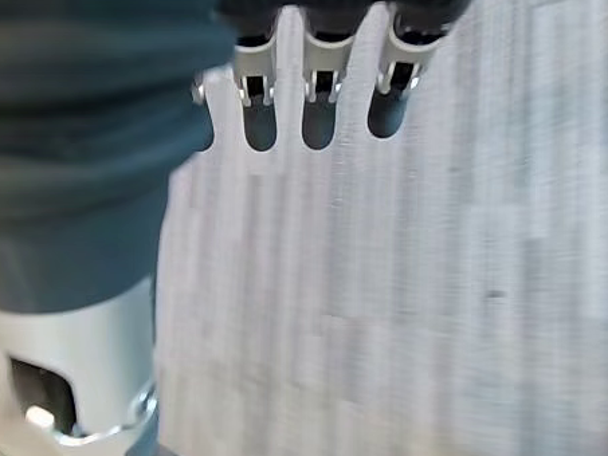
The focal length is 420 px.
Work out how far the point at (x=375, y=353) is from the camera's viewpoint. (Unit: m) Answer in JSON.
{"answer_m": 0.650}

Tell me whether the point at (x=149, y=262) is closer to the camera than the point at (x=375, y=201). Answer in JSON.
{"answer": true}

Tell me the distance between the camera and the point at (x=443, y=449). (Unit: m) Answer in JSON.
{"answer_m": 0.591}

How far is the point at (x=385, y=91) from where the picture was taken, in m? Answer in JSON.
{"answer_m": 0.167}

Using depth, how far is the point at (x=474, y=325) from the point at (x=385, y=91), in m? Answer in JSON.
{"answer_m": 0.498}

